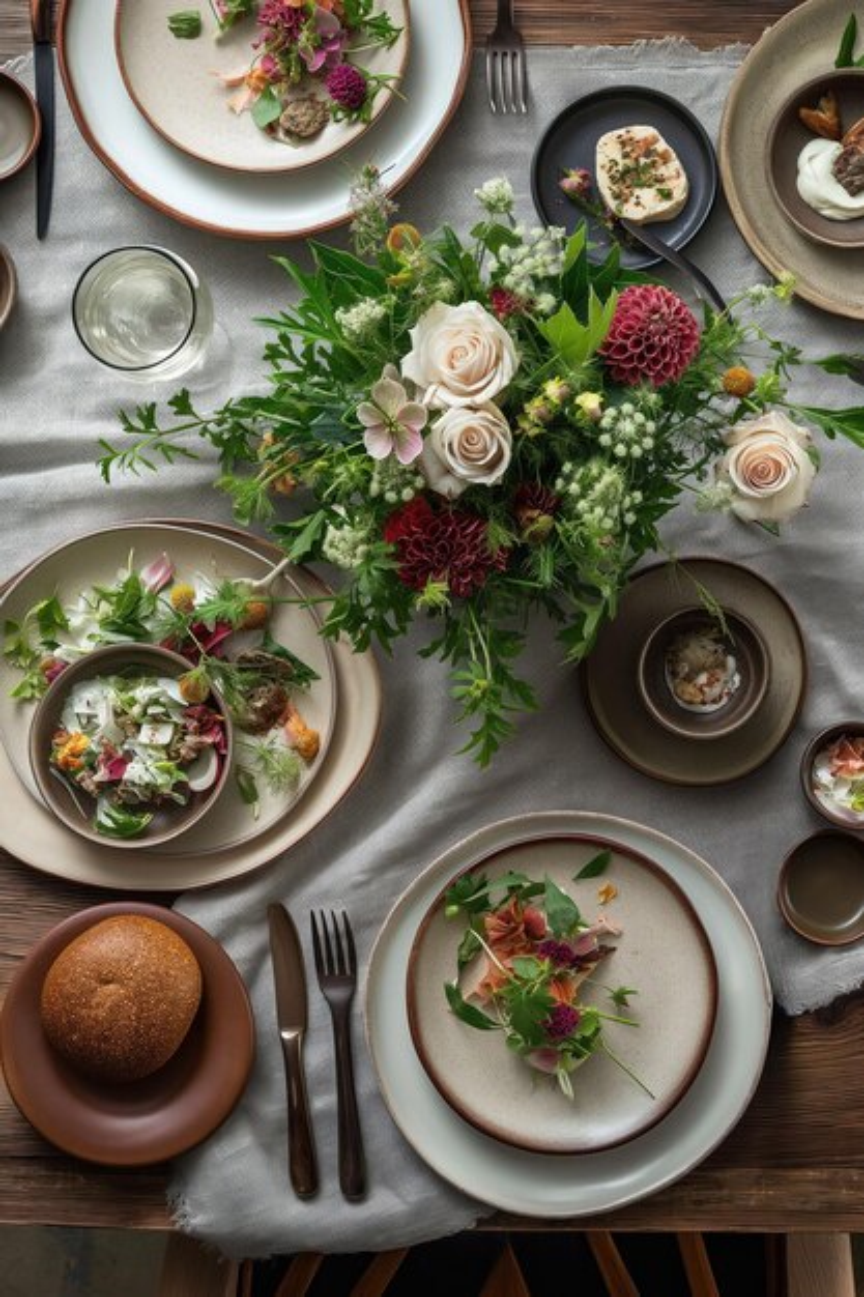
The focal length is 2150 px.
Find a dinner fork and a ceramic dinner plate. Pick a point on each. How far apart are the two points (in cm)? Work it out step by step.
Dinner fork: at (344, 1065), depth: about 148.0 cm
Ceramic dinner plate: at (595, 1167), depth: about 146.7 cm
Offset across the image: about 18.4 cm
Depth offset = 148.0 - 146.7 = 1.3 cm
Straight-line distance = sqrt(offset across the image^2 + depth offset^2) = sqrt(18.4^2 + 1.3^2) = 18.4 cm
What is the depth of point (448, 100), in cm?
151.4
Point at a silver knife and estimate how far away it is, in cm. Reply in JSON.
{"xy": [293, 1045], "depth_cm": 148.2}
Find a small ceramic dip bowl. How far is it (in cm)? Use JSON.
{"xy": [127, 746], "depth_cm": 145.1}
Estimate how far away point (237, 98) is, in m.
1.53
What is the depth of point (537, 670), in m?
1.51
